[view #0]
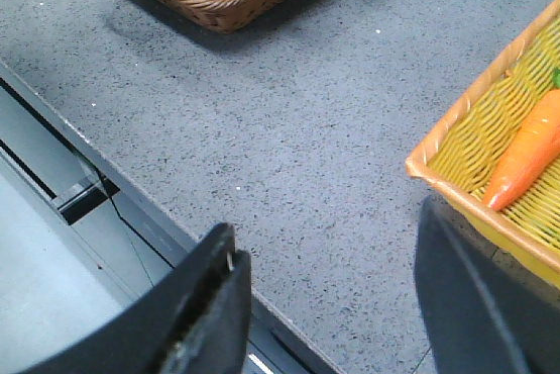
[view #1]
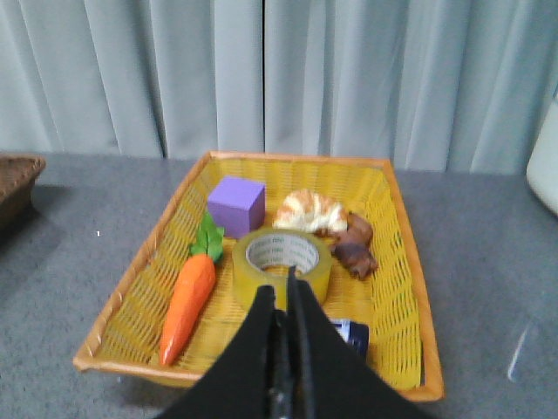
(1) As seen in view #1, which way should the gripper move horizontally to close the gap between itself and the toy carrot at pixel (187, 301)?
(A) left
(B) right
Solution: A
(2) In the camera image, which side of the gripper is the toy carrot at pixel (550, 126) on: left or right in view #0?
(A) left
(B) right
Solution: B
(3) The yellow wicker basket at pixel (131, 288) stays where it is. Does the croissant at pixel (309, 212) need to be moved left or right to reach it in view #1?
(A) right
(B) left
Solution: B
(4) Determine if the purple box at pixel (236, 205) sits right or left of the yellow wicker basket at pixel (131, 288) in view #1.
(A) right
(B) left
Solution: A
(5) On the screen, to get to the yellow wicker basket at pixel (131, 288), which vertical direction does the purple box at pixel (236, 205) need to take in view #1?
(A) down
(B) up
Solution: A
